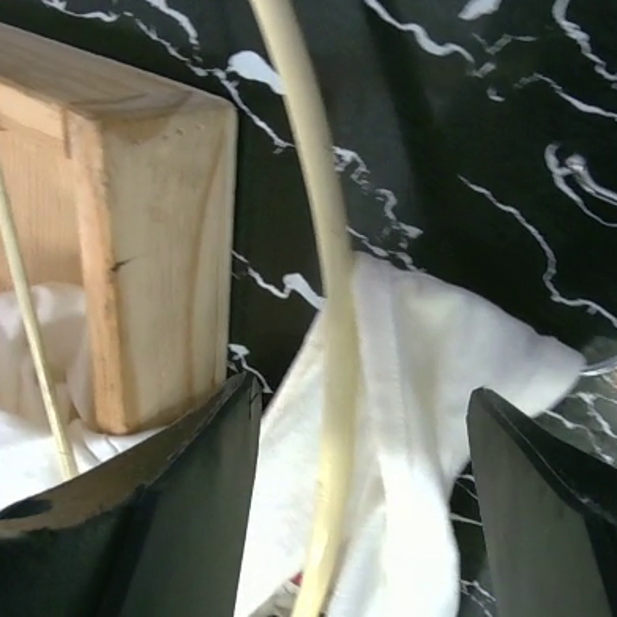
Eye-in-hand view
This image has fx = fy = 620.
the white cloth at pixel (434, 341) left/right from fingers: 2.0 cm to the right
fingers to the white cloth at pixel (434, 341) forward along the gripper's axis: 1.9 cm
